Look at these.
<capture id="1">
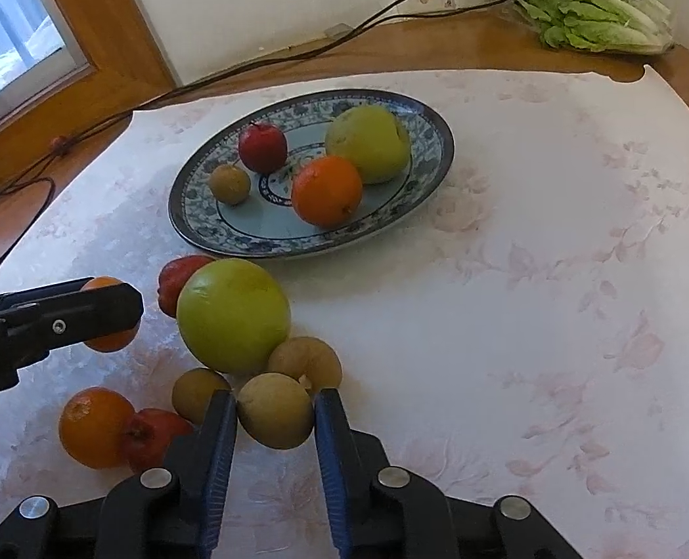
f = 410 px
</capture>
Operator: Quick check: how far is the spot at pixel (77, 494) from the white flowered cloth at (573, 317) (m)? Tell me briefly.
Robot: About 0.229 m apart.
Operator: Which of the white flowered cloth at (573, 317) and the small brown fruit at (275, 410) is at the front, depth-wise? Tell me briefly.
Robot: The small brown fruit.
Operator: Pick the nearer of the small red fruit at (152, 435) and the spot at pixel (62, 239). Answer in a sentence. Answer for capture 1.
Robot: The closer one is the small red fruit at (152, 435).
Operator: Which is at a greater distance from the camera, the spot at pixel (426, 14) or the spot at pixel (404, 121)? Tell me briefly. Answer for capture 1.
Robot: Farther: the spot at pixel (426, 14)
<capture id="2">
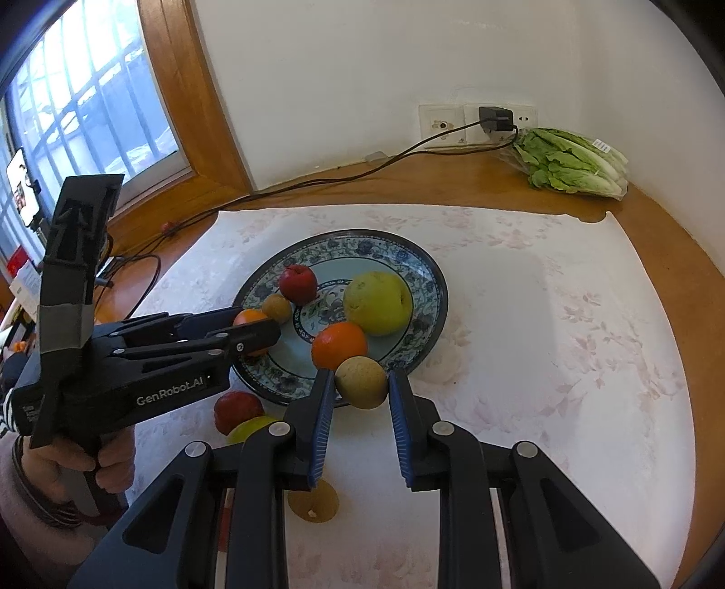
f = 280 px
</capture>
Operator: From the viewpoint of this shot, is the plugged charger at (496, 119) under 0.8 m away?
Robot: Yes
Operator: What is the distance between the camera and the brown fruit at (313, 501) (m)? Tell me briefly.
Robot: Estimated at 0.115 m.
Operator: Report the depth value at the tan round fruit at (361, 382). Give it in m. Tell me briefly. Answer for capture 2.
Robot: Close to 0.110 m.
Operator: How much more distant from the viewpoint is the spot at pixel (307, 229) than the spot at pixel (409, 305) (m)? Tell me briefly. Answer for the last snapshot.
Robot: Looks like 0.147 m.
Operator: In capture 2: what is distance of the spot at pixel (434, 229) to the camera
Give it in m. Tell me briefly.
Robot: Around 0.283 m.
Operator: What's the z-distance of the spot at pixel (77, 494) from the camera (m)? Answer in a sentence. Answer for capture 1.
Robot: The depth is 0.132 m.
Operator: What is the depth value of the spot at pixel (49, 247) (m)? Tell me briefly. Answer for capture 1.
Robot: Roughly 0.273 m.
